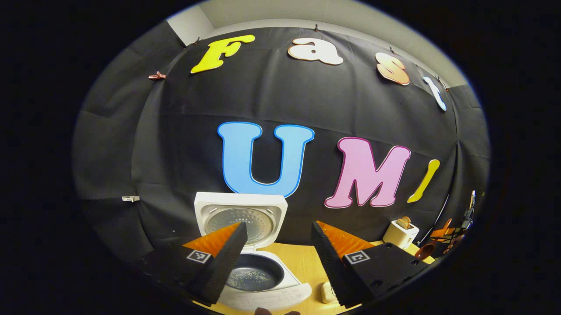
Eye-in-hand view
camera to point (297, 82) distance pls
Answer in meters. 0.431
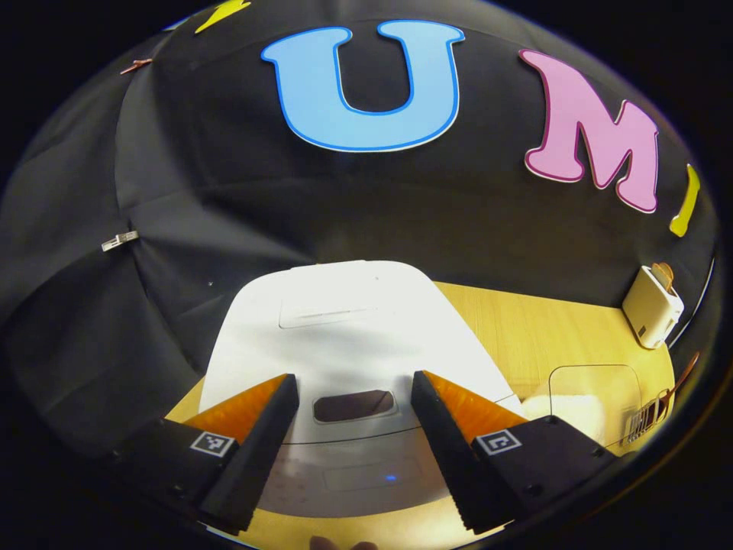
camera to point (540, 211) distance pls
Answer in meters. 0.332
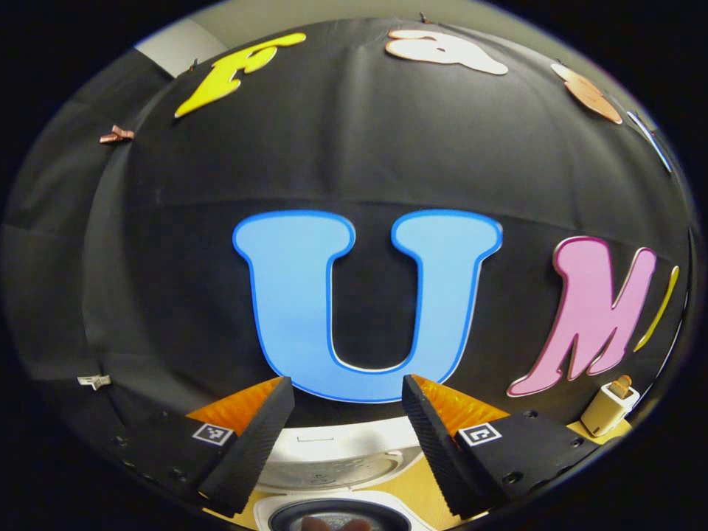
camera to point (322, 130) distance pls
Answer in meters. 0.267
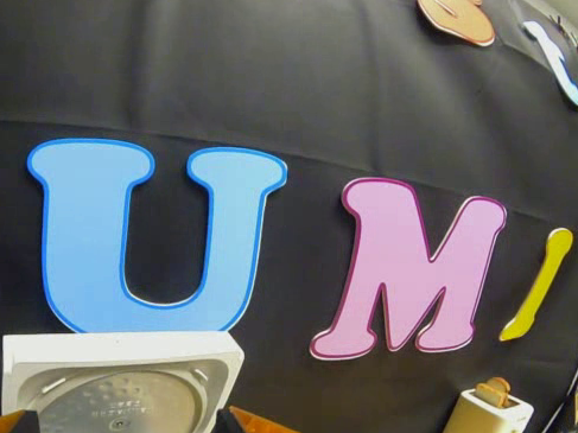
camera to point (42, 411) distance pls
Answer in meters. 0.228
